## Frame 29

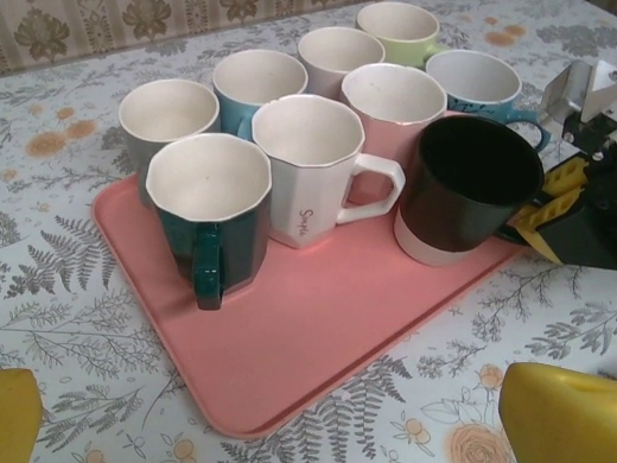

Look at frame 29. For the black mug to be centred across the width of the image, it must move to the left.
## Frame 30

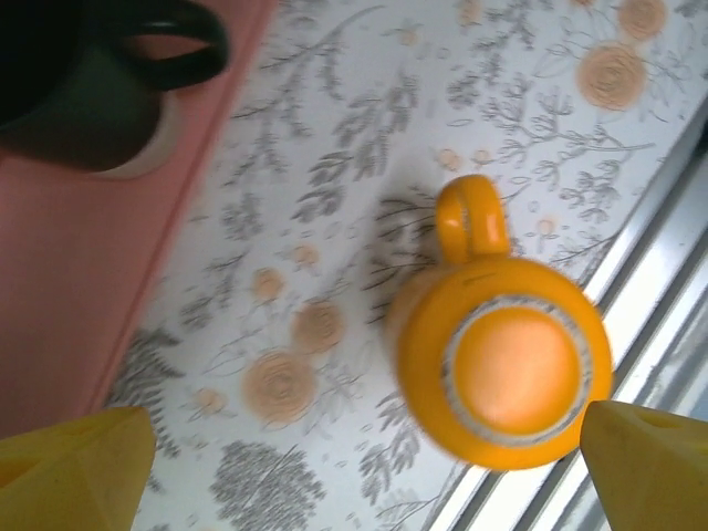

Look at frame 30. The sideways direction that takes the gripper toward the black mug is left.
